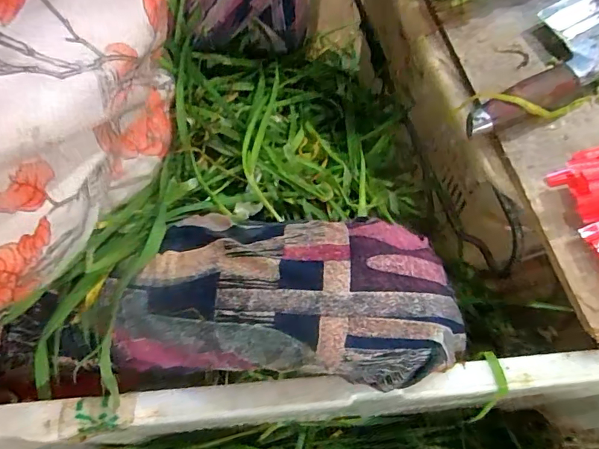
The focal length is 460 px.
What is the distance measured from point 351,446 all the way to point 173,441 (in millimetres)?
219

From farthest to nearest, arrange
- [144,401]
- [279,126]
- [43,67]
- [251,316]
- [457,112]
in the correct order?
[279,126], [457,112], [144,401], [251,316], [43,67]

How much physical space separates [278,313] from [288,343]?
19 mm

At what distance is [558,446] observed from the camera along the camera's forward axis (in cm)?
61.8

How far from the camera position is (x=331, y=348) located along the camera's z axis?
26.6 centimetres

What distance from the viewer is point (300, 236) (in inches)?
11.73

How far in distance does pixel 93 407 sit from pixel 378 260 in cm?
23.0

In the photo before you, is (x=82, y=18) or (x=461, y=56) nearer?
(x=82, y=18)

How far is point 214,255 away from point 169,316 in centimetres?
4.9

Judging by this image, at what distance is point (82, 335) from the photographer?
0.34 metres

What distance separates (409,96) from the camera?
56.0cm

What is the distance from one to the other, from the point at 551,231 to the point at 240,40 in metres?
0.44

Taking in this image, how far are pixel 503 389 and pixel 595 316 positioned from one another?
3.42 inches

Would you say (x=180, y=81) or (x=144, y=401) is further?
(x=180, y=81)

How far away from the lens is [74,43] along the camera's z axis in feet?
0.81

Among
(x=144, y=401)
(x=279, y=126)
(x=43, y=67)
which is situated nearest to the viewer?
(x=43, y=67)

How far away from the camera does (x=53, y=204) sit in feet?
0.84

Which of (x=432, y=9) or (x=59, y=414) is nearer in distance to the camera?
(x=59, y=414)

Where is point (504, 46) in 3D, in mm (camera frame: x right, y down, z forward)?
(195, -167, 442)

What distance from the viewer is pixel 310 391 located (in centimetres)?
32.7

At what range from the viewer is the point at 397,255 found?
273 mm

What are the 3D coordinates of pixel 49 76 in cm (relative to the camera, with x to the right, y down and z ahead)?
(-12.1, -7.1, 23.1)

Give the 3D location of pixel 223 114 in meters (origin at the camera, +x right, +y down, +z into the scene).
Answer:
(-0.073, -0.105, 0.459)
